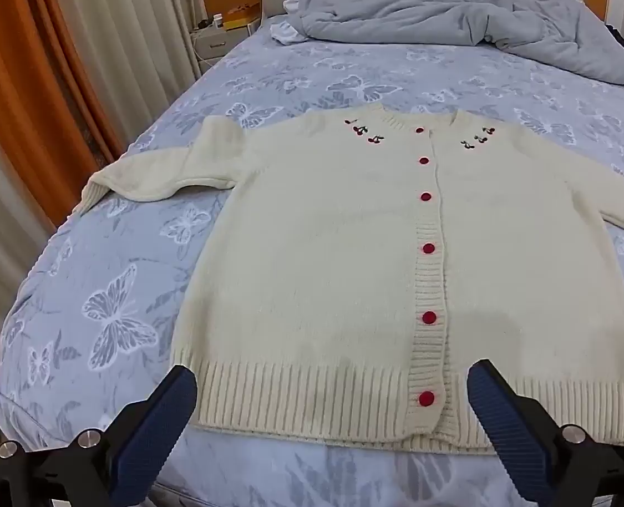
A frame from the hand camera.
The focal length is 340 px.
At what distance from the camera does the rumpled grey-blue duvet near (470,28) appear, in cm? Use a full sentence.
Relative to the camera, the rumpled grey-blue duvet near (470,28) sits at a depth of 85.9 cm.
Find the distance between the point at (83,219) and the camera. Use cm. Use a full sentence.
The point at (83,219) has a depth from the camera of 49.3 cm.
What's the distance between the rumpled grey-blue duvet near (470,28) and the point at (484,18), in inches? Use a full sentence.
Measured point to point, the rumpled grey-blue duvet near (470,28) and the point at (484,18) are 2.6 in apart.
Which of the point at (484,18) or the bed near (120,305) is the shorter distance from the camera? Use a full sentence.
Of the point at (484,18) and the bed near (120,305), the shallower in depth is the bed near (120,305).
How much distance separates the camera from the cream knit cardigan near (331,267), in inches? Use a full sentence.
The cream knit cardigan near (331,267) sits 13.4 in from the camera.
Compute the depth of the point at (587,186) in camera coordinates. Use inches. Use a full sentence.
The z-distance from the camera to the point at (587,186) is 15.3 in.
